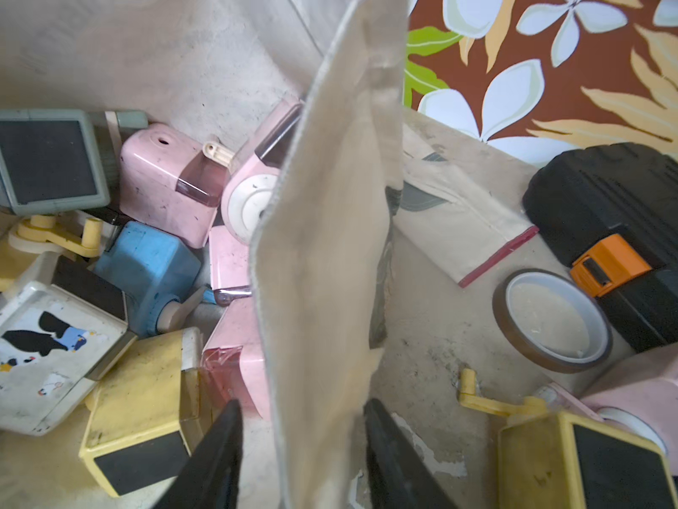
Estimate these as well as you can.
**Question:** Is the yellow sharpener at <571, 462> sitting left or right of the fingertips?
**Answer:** Right

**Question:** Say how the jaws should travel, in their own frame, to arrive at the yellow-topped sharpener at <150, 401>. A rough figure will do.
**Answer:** 0.09 m left; 0.05 m down; 0.05 m forward

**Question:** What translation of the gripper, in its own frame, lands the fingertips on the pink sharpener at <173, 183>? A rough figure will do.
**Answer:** 0.09 m left; 0.04 m up; 0.13 m forward

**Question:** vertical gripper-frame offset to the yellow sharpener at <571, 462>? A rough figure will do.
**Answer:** 0.06 m down

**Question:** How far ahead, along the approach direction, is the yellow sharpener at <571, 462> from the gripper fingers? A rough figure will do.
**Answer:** Approx. 0.02 m

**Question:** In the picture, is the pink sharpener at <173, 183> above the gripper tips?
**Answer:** Yes

